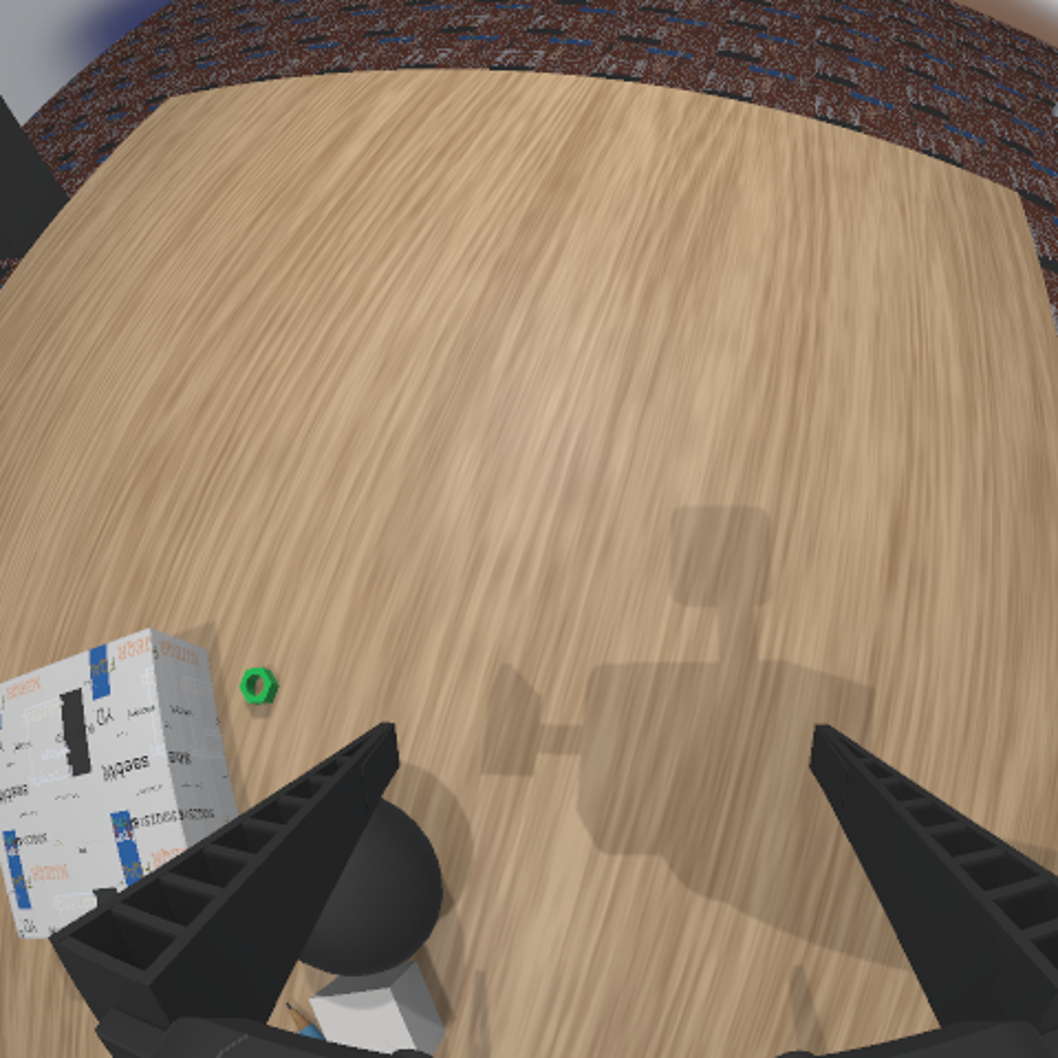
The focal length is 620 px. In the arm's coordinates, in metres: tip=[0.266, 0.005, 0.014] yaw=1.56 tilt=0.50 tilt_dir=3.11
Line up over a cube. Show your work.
Cube: pixel (380, 1010)
Where the gripper would land: (602, 755)
Gap right in the image ≈ -0.084 m
Gap up in the image ≈ -0.108 m
Image right, in the arm's axes = (cos(yaw), sin(yaw)) = (cos(1.56), sin(1.56)) = (0.011, 1.000)
Image up, in the arm's axes = (-sin(yaw), cos(yaw)) = (-1.000, 0.011)
Move = gap right × image right + gap up × image up = -0.084 × (0.011, 1.000) + (-0.108) × (-1.000, 0.011) = (0.107, -0.085) m
New position = tip + move = (0.266, 0.005) + (0.107, -0.085) = (0.373, -0.080) m
Distance to move = √(0.107² + (-0.085)²) = 0.137 m
Lined up to begin with (within 0.02 m)? 0.137 ≥ 0.02, so no
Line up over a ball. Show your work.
Ball: pixel (380, 900)
Where the gripper would land: (602, 755)
Gap right in the image ≈ -0.072 m
Gap up in the image ≈ -0.053 m
Image right, in the arm's axes = (cos(yaw), sin(yaw)) = (cos(1.56), sin(1.56)) = (0.011, 1.000)
Image up, in the arm's axes = (-sin(yaw), cos(yaw)) = (-1.000, 0.011)
Move = gap right × image right + gap up × image up = -0.072 × (0.011, 1.000) + (-0.053) × (-1.000, 0.011) = (0.052, -0.073) m
New position = tip + move = (0.266, 0.005) + (0.052, -0.073) = (0.318, -0.068) m
Distance to move = √(0.052² + (-0.073)²) = 0.090 m
Lined up to begin with (within 0.02 m)? 0.090 ≥ 0.02, so no
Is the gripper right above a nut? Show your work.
Nut: pixel (250, 686)
Where the gripper would land: (602, 755)
Gap right in the image ≈ -0.165 m
Gap up in the image ≈ 0.020 m
Image right, in the arm's axes = (cos(yaw), sin(yaw)) = (cos(1.56), sin(1.56)) = (0.011, 1.000)
Image up, in the arm's axes = (-sin(yaw), cos(yaw)) = (-1.000, 0.011)
Move = gap right × image right + gap up × image up = -0.165 × (0.011, 1.000) + 0.020 × (-1.000, 0.011) = (-0.022, -0.165) m
New position = tip + move = (0.266, 0.005) + (-0.022, -0.165) = (0.244, -0.160) m
Distance to move = √((-0.022)² + (-0.165)²) = 0.166 m
Lined up (within 0.02 m)? 0.166 ≥ 0.02, so no
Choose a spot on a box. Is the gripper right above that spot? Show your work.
Box: pixel (102, 772)
Where the gripper would land: (602, 755)
Gap right in the image ≈ -0.216 m
Gap up in the image ≈ -0.030 m
Image right, in the arm's axes = (cos(yaw), sin(yaw)) = (cos(1.56), sin(1.56)) = (0.011, 1.000)
Image up, in the arm's axes = (-sin(yaw), cos(yaw)) = (-1.000, 0.011)
Move = gap right × image right + gap up × image up = -0.216 × (0.011, 1.000) + (-0.030) × (-1.000, 0.011) = (0.028, -0.216) m
New position = tip + move = (0.266, 0.005) + (0.028, -0.216) = (0.294, -0.211) m
Distance to move = √(0.028² + (-0.216)²) = 0.218 m
Lined up (within 0.02 m)? 0.218 ≥ 0.02, so no
